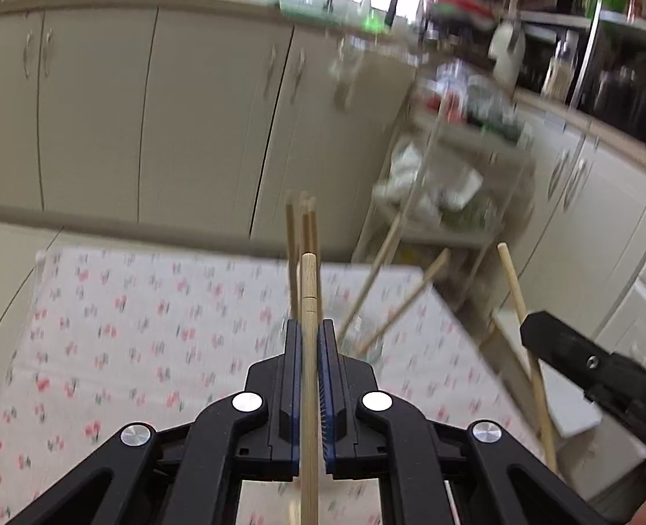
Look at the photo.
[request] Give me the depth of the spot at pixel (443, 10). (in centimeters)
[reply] It's about 103.0 centimeters away.
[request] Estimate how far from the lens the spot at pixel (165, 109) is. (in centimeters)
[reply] Somewhere near 85.9 centimeters.
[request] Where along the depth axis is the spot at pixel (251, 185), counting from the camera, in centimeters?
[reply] It's about 104.6 centimeters away.
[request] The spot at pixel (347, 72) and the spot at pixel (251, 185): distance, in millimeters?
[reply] Straight line: 440 millimeters.
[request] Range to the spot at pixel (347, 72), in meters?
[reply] Depth: 0.808 meters.
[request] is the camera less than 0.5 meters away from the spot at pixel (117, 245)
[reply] No
